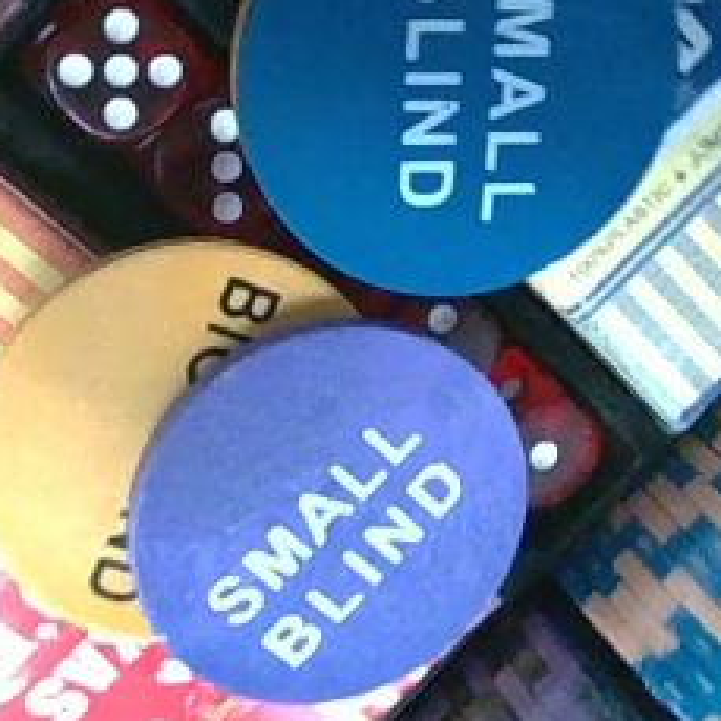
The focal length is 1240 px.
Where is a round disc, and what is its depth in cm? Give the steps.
Pixel: (121, 344)
Edges: (20, 585), (233, 242)
Apparent span = √((233 − 20)² + (585 − 242)²) = 404 px
Physical span ≈ 4.5 cm
Depth = focal length × physical span ÷ apparent span = 1240 × 4.5 ÷ 404 = 13.8 cm
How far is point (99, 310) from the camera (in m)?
0.134
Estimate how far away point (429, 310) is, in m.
0.154
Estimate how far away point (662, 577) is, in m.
0.159
